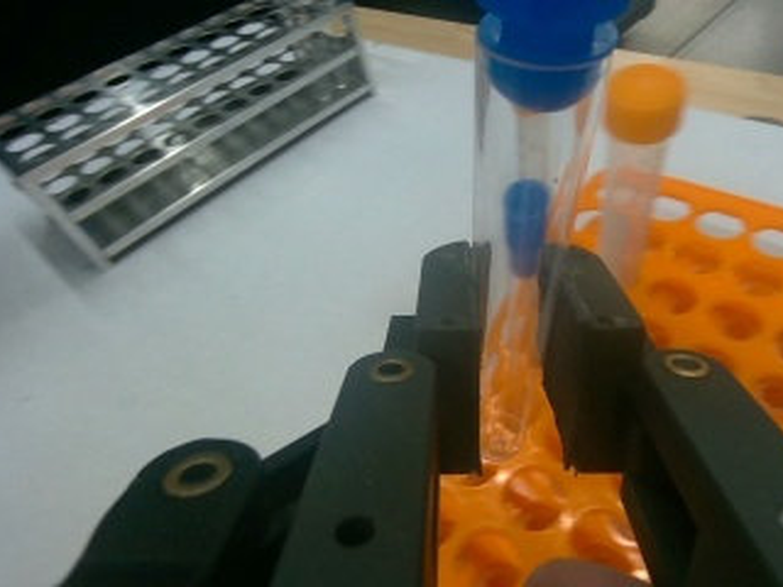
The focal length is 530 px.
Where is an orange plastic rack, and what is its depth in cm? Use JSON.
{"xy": [762, 289], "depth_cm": 19.4}
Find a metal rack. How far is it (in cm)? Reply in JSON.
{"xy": [118, 150], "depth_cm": 32.2}
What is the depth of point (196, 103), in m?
0.352
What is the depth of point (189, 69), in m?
0.346
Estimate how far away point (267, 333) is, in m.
0.279
